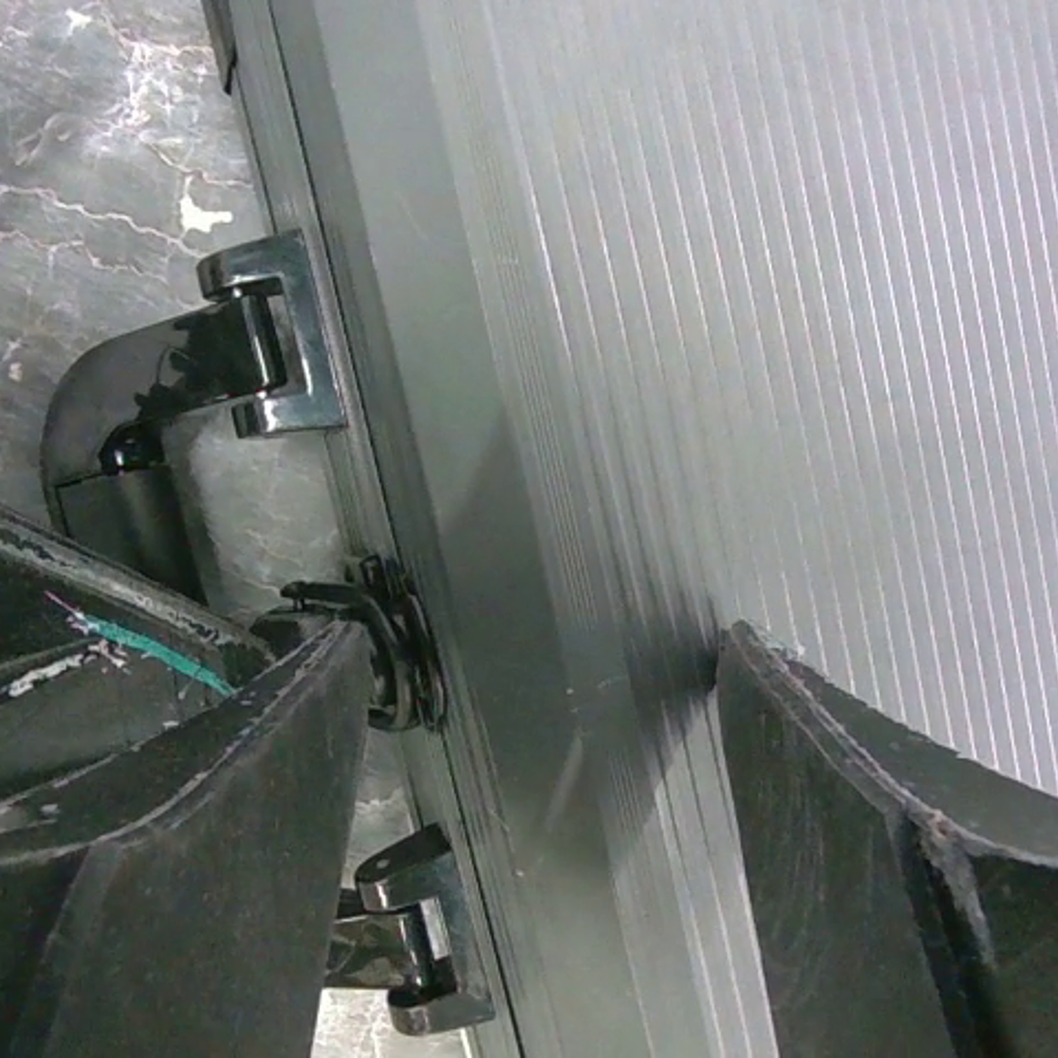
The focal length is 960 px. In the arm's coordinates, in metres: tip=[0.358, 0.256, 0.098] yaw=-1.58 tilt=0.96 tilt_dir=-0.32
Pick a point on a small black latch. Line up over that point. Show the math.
Small black latch: at (378, 600)
Where the gripper would land: (540, 639)
Error right in the image ≈ -0.018 m
Error up in the image ≈ 0.005 m
Image right, in the arm's axes = (cos(yaw), sin(yaw)) = (cos(-1.58), sin(-1.58)) = (-0.009, -1.000)
Image up, in the arm's axes = (-sin(yaw), cos(yaw)) = (1.000, -0.009)
Move = error right · image right + error up · image up = -0.018 · (-0.009, -1.000) + 0.005 · (1.000, -0.009) = (0.005, 0.018) m
Target = tip + move = (0.358, 0.256) + (0.005, 0.018) = (0.363, 0.274) m
Distance to move = √(0.005² + 0.018²) = 0.019 m
Lined up before moving (within 0.02 m)? 0.019 < 0.02, so yes
